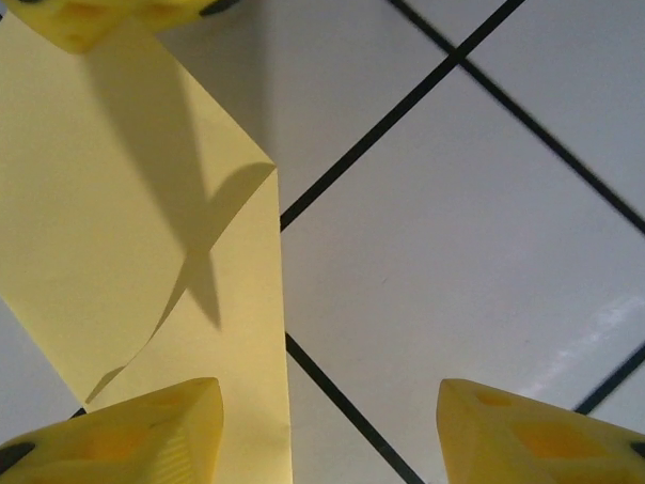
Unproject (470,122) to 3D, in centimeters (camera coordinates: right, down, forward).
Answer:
(4.6, -3.7, 13.0)

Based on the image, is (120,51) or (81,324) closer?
(120,51)

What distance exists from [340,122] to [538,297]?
80 millimetres

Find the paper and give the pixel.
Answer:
(110, 211)

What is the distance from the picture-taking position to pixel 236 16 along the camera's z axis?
14.1 centimetres

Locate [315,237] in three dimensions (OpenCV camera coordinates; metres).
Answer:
(-0.002, -0.001, 0.132)

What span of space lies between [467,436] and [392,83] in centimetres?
10.3

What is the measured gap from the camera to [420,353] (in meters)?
0.125

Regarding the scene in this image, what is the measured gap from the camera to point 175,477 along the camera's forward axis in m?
0.068

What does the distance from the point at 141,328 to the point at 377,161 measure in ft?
0.293

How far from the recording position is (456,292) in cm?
12.6

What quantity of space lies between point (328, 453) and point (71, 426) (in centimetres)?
7.8

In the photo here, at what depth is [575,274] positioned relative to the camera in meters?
0.123

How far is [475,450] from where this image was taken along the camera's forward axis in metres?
0.073

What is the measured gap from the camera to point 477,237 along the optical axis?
0.127 meters

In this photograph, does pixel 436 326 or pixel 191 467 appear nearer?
pixel 191 467

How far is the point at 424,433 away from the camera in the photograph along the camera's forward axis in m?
0.123
